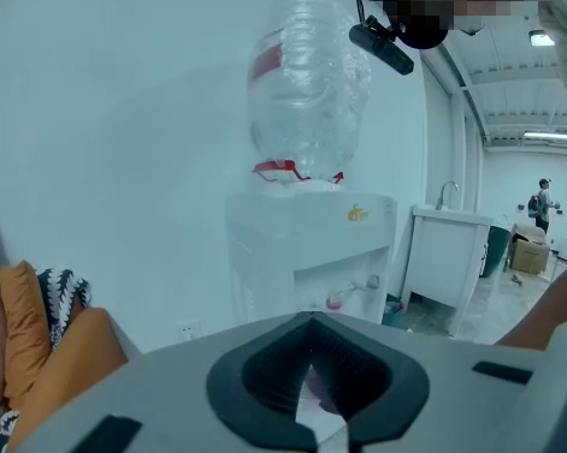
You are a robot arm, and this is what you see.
Input: What's the camera depth reading for point [254, 220] in m?
Output: It's 0.273 m away.
Input: I'm trying to figure out if point [270, 132] or point [383, 123] is closer to the camera. Which?
Output: It's point [270, 132].
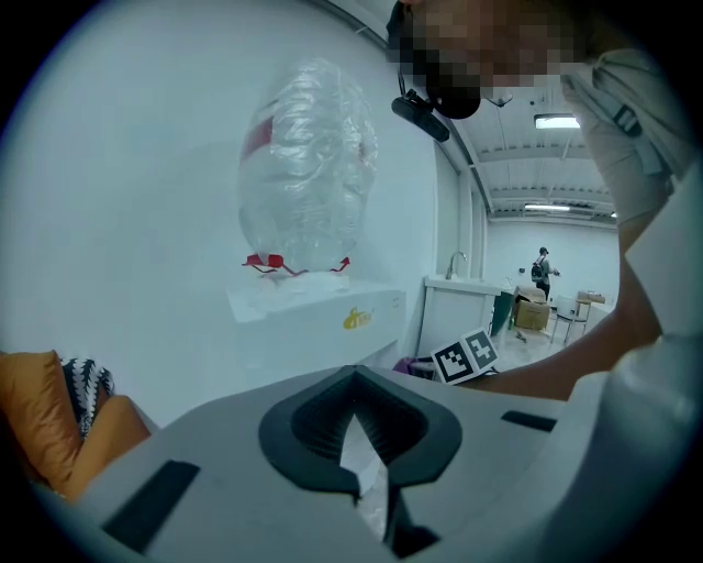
Input: What's the camera depth reading for point [296, 287] in m?
Output: It's 0.245 m away.
Input: I'm trying to figure out if the bottle at pixel [308, 165] or point [503, 262] is closer to the camera. Which?
Output: It's the bottle at pixel [308, 165].
